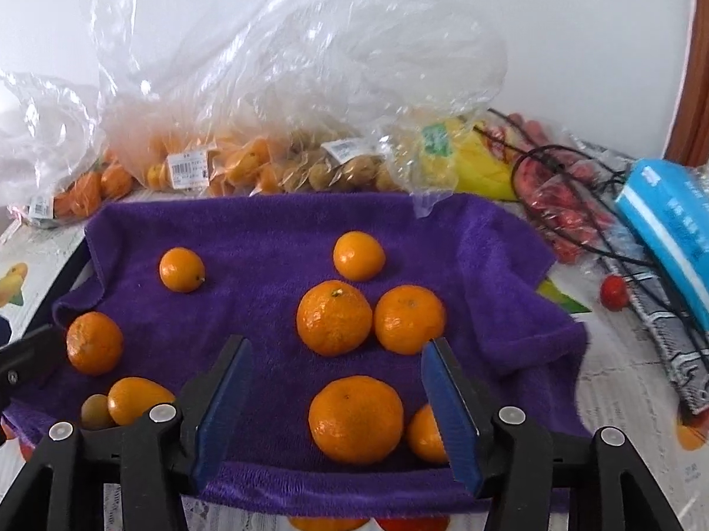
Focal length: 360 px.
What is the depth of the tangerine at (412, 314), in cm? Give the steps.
Real size ~ 4.1 cm
Endpoints: (379, 341), (436, 296)
Apparent size = sqrt((436 - 379)**2 + (341 - 296)**2) = 73 px
Distance = focal length * real size / apparent size = 360 * 4.1 / 73 = 20.2 cm
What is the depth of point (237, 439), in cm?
17.0
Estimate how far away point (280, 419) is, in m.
0.179
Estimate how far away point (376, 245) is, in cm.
24.1
